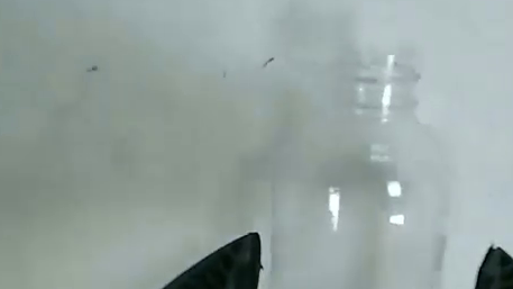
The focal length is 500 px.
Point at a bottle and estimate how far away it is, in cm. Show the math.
Position in the image: (360, 196)
Endpoints: (271, 257), (441, 263)
Size in the image = sqrt((441 - 271)^2 + (263 - 257)^2) = 170 px
True size: about 5.2 cm
Depth = focal length * true size / size in the image = 500 * 5.2 / 170 = 15.3 cm
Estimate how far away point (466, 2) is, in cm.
13.5
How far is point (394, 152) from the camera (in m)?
0.14
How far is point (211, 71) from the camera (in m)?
0.13
